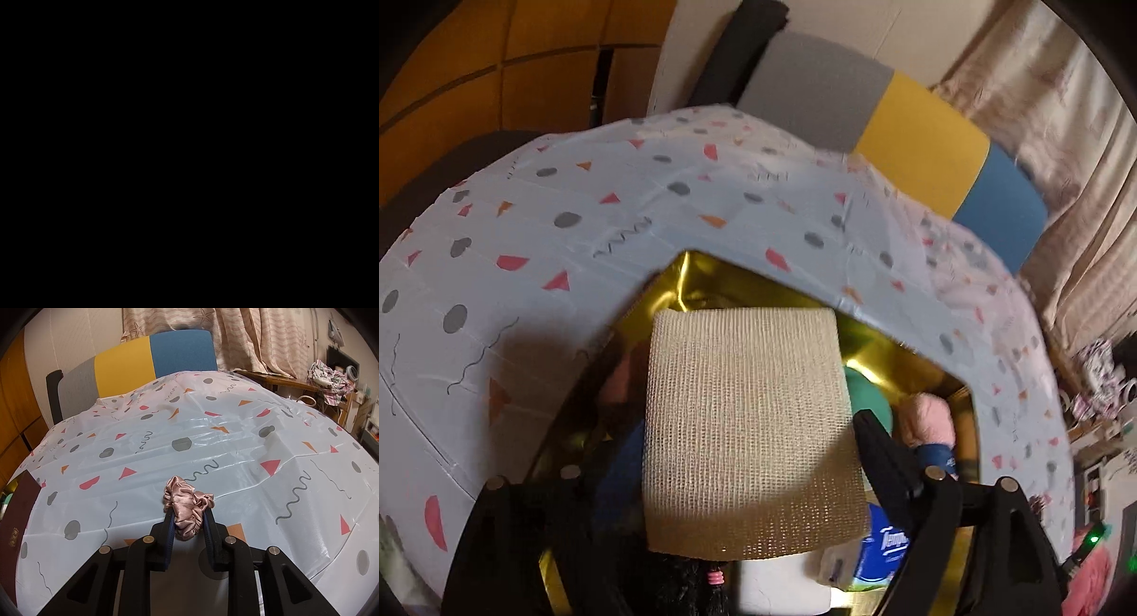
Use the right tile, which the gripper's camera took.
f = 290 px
the gold-lined box at (924, 375) rearward offset from the beige woven block at (749, 426): 11.6 centimeters
the spot at (993, 277) rearward offset from the spot at (719, 399): 42.2 centimeters
the spot at (945, 186) rearward offset from the spot at (865, 526): 57.9 centimeters
range offset the spot at (877, 395) behind the spot at (833, 557): 6.8 centimeters
the spot at (642, 410) z-depth: 10.1 centimeters
true distance the gold-lined box at (924, 375) to the beige woven block at (749, 426): 19.0 centimeters
3D dist the spot at (719, 399) to the spot at (642, 410): 2.9 centimeters
